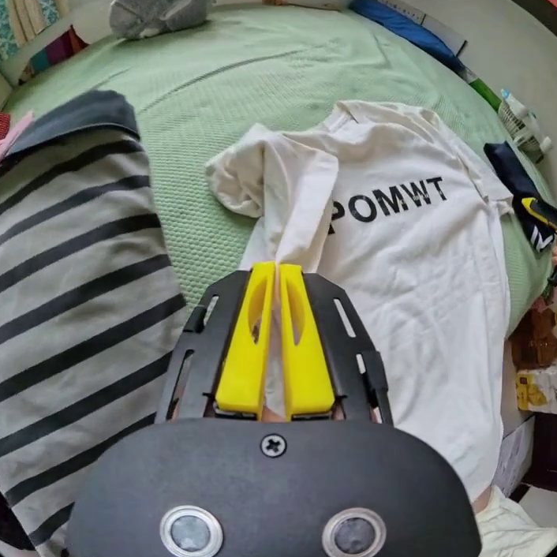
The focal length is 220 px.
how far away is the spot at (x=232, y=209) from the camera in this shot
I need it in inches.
11.0 in.
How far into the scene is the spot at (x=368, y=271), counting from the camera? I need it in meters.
0.294 m.
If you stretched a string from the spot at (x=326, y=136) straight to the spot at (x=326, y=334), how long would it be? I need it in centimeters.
33.8 cm.
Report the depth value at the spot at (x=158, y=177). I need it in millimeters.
282 mm.
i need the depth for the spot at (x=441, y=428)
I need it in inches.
9.9 in.
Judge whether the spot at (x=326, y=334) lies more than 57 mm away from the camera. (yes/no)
Yes.
